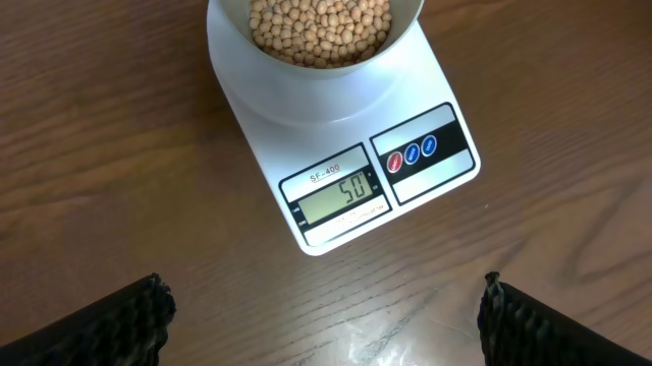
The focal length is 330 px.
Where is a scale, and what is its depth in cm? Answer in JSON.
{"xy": [359, 136], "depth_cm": 23.9}
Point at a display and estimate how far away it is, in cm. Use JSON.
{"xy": [347, 191], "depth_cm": 24.1}
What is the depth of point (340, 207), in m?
0.240
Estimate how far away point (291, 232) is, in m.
0.238
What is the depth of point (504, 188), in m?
0.268
